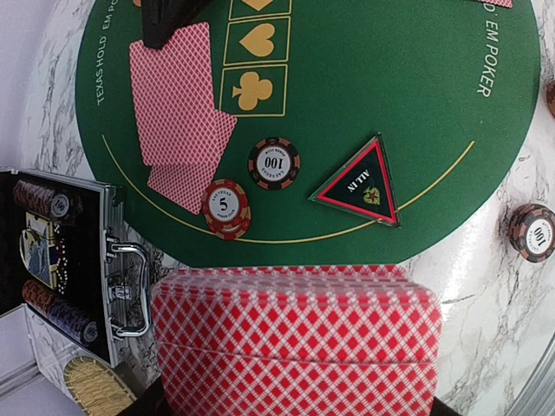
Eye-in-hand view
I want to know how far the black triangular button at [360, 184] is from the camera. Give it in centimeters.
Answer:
20 cm, roughly.
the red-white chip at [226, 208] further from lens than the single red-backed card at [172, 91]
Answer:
Yes.
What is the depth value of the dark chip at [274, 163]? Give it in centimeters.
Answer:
It's roughly 22 cm from the lens.
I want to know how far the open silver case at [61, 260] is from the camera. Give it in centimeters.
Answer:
About 28 cm from the camera.
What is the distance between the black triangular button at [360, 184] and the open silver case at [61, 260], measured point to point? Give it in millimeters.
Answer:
Looks like 343 mm.
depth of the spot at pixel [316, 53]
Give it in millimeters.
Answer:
Somewhere near 201 mm.
